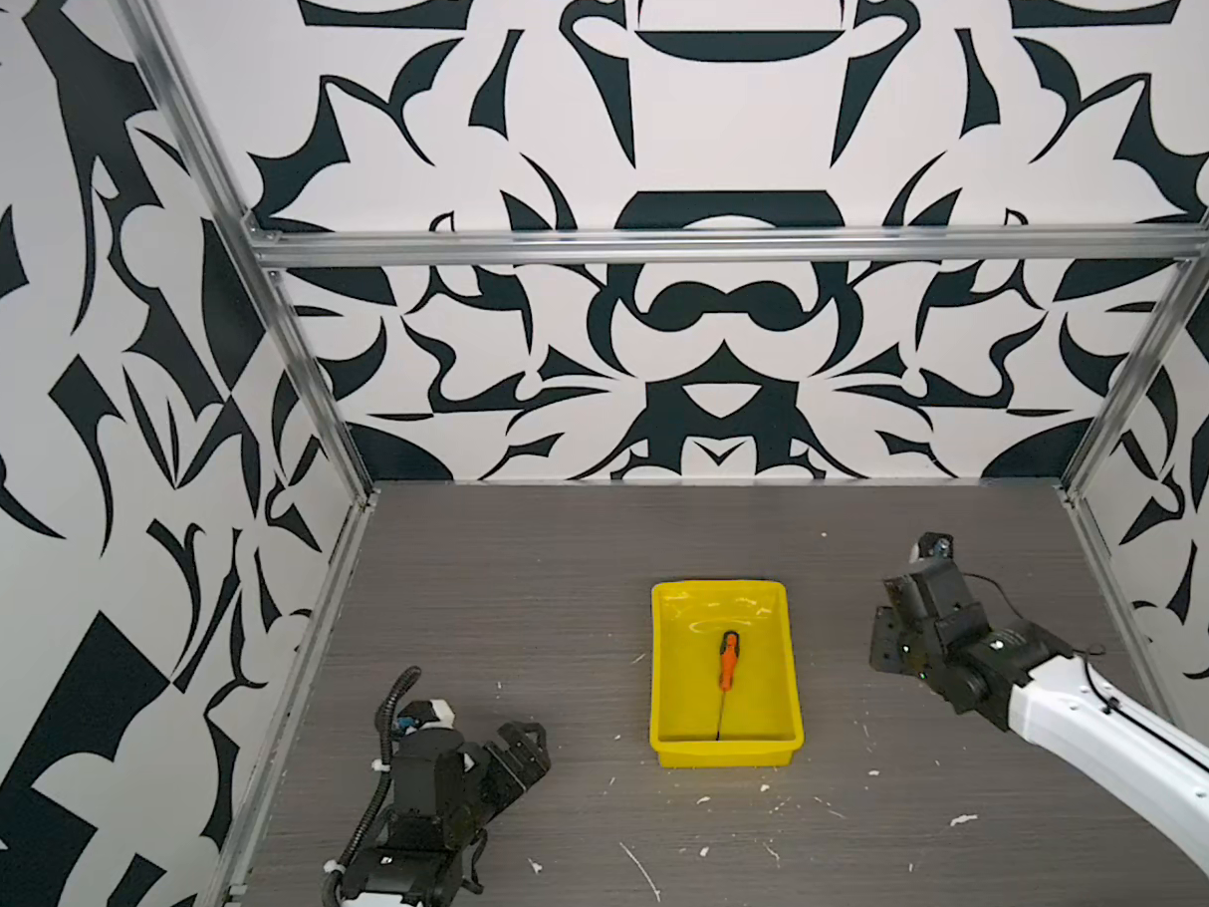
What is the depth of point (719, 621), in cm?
106.9
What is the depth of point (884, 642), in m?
0.77
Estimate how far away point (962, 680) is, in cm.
59.8
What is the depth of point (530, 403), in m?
1.15
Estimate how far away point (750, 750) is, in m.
0.88
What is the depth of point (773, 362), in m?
1.11
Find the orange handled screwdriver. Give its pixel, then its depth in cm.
(730, 647), 100.7 cm
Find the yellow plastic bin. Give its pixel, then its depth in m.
(725, 693), 0.983 m
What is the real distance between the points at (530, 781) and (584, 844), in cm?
14.4
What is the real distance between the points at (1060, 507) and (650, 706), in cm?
78.0
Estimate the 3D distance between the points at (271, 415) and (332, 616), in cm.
29.6
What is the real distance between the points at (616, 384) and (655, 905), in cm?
72.1
